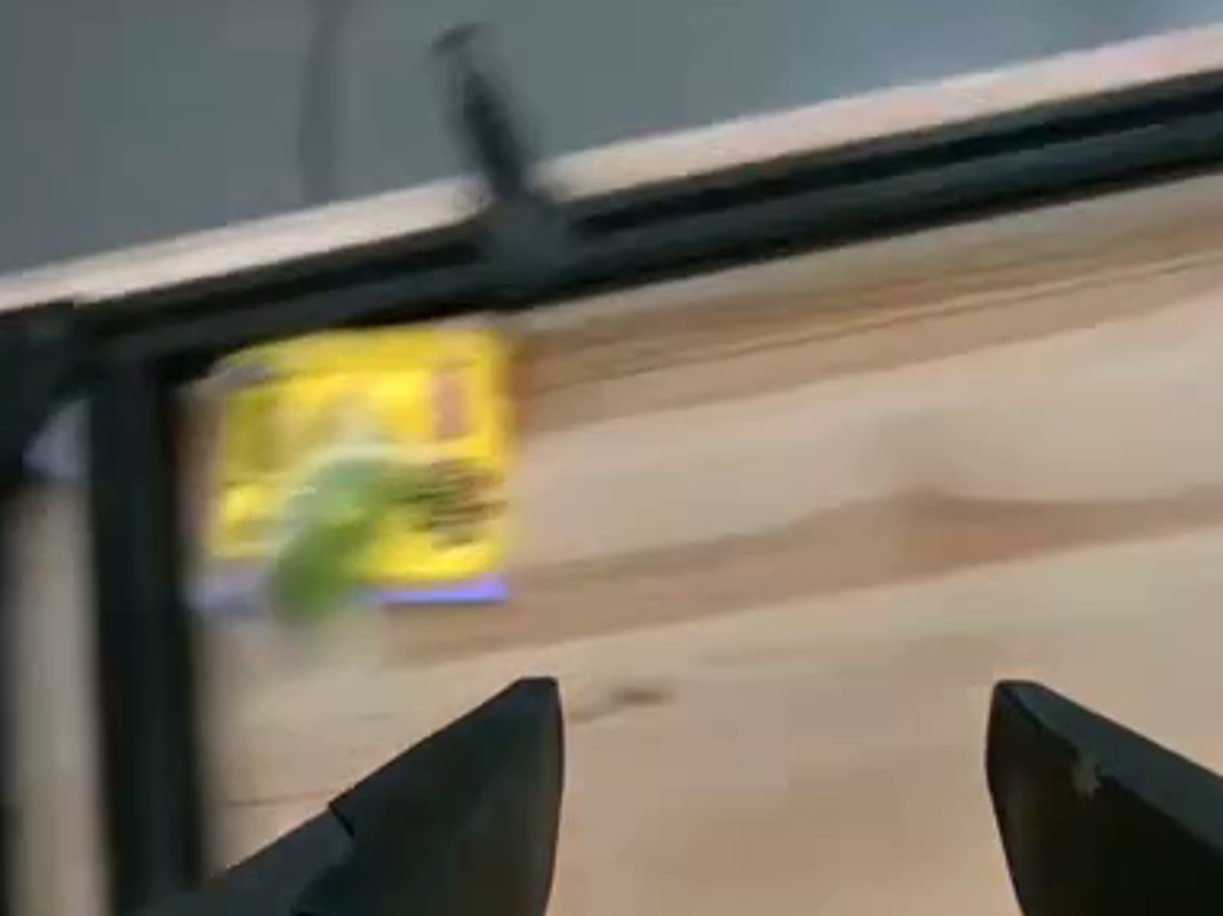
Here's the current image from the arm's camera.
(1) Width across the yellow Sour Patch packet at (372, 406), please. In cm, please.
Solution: Around 8.2cm across.
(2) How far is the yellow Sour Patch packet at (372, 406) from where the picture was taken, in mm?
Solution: I'd say 279mm.
